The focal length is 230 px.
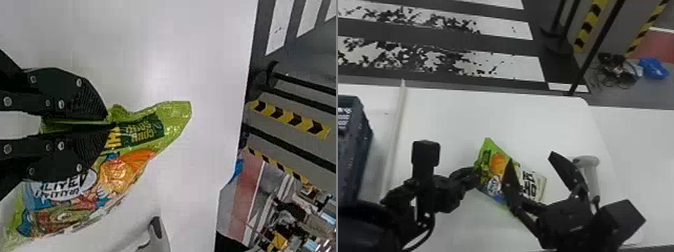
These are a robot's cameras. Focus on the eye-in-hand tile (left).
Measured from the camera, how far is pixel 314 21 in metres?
2.805

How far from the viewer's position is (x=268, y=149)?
8.388ft

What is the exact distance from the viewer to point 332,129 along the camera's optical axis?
202.4 centimetres

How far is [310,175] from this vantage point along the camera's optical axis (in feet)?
7.521

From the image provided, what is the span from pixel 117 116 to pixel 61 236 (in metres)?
0.240

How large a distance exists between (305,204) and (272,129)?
772.3 cm

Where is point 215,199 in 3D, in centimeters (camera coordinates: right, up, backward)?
(18.0, -27.5, -85.0)

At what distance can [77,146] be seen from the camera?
0.512 ft

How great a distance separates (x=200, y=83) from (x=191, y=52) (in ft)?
0.229

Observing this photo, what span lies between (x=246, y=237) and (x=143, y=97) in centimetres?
673.2

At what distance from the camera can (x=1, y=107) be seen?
11.6 cm

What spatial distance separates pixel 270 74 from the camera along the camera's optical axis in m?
2.495

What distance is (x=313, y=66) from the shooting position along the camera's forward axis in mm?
3670

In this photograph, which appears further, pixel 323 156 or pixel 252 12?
pixel 323 156

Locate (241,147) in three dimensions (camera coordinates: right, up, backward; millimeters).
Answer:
(858, -253, -2640)

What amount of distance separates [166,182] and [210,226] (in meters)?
0.576

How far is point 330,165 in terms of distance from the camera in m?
1.324

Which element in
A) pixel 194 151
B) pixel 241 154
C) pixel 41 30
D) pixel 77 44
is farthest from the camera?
pixel 241 154

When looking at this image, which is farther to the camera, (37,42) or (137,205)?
(137,205)

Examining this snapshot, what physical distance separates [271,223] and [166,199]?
31.423ft

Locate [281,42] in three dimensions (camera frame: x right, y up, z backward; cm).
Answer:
(121.3, 89.8, -237.8)

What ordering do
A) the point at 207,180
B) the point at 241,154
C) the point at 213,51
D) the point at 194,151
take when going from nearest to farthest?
the point at 213,51 → the point at 194,151 → the point at 207,180 → the point at 241,154

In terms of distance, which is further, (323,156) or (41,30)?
(323,156)
